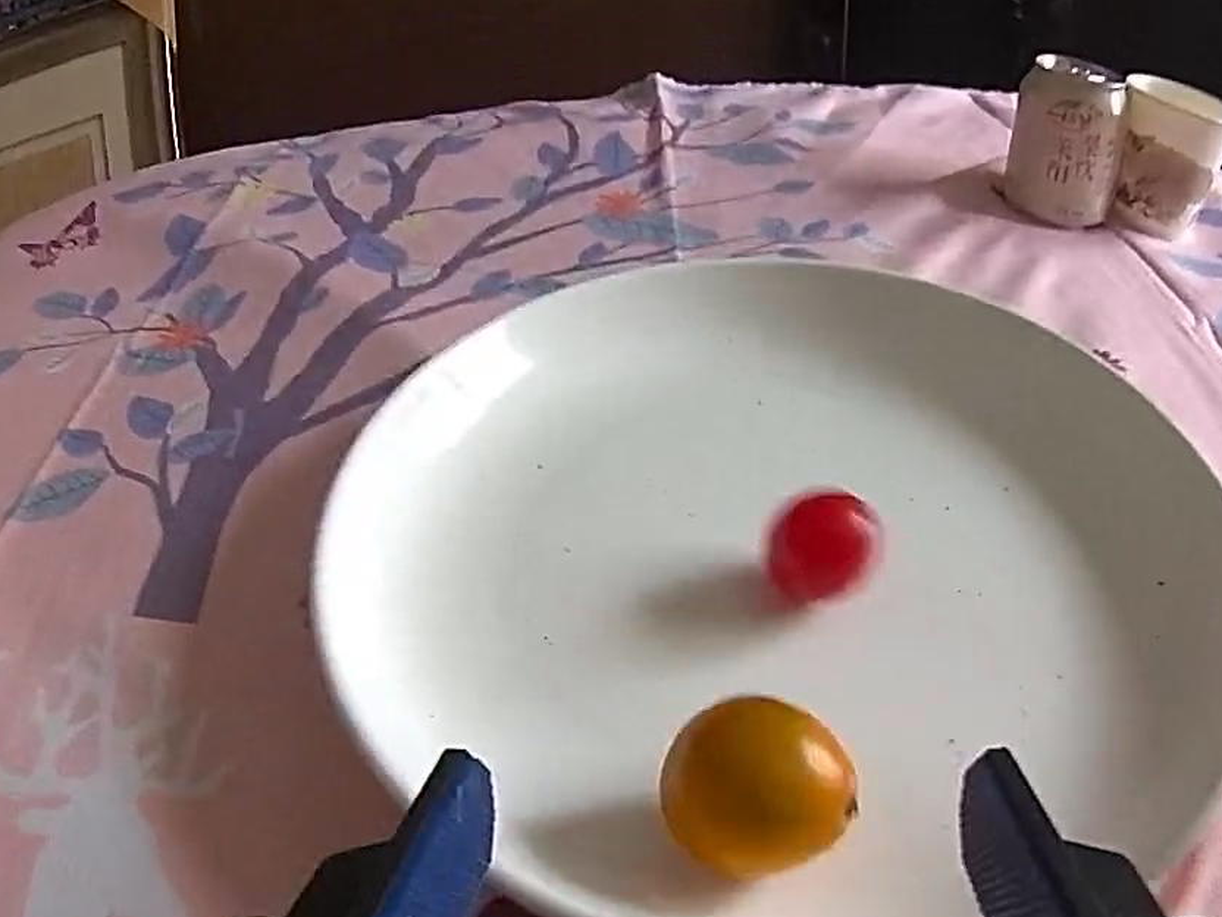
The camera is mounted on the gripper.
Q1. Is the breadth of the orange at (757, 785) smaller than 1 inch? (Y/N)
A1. N

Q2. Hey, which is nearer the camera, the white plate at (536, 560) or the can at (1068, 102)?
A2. The white plate

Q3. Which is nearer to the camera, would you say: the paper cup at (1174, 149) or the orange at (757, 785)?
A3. The orange

